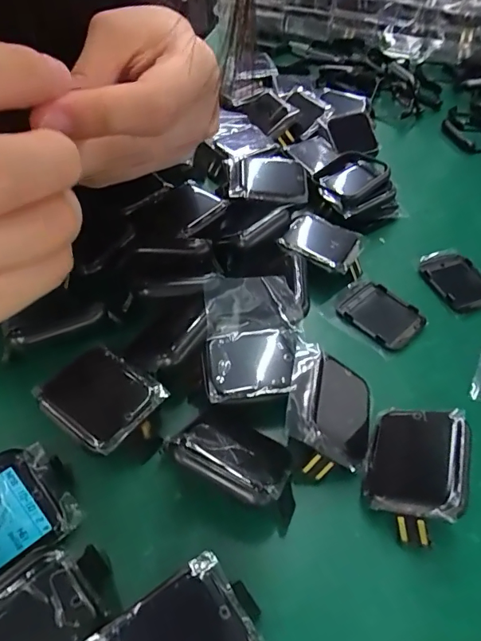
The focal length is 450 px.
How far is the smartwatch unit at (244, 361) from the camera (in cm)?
19.1
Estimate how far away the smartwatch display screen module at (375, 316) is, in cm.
23.3
